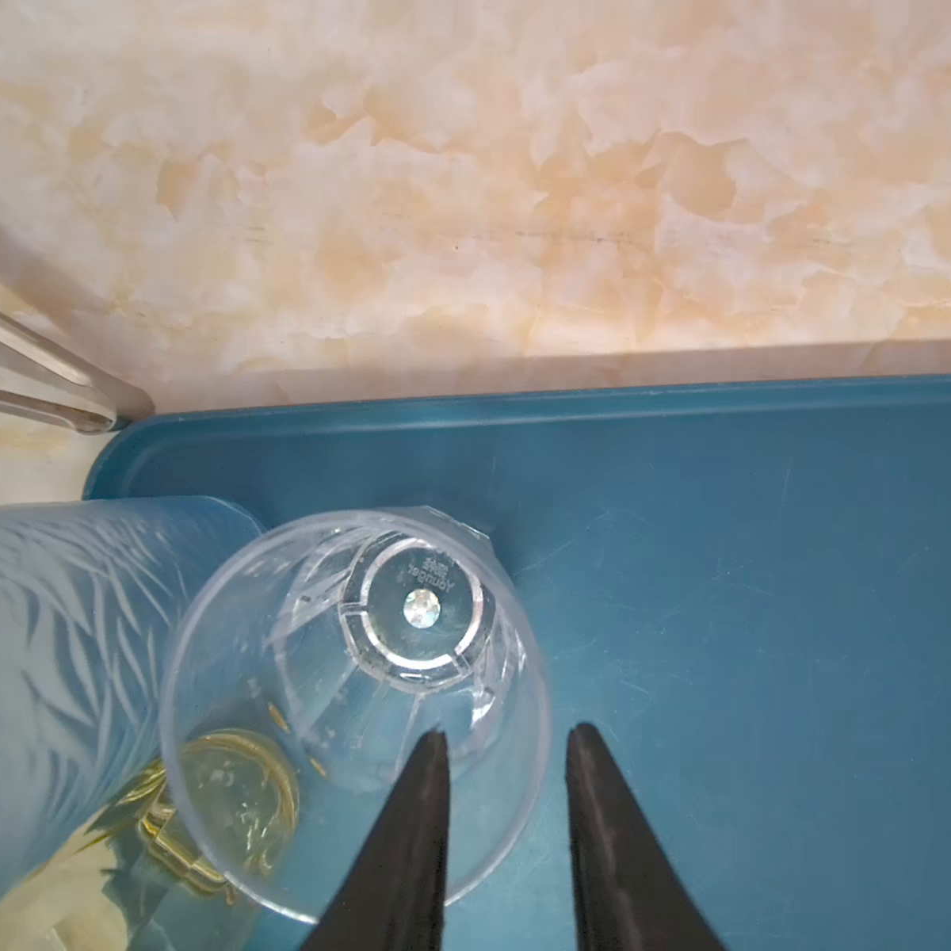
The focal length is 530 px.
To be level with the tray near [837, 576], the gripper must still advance 10.3 centimeters.
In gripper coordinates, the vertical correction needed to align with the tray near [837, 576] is 4.1 centimeters down.
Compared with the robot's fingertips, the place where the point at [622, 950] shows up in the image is lower.
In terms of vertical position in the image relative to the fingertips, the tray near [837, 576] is further up.
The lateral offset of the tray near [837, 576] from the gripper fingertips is 12.5 centimeters to the right.
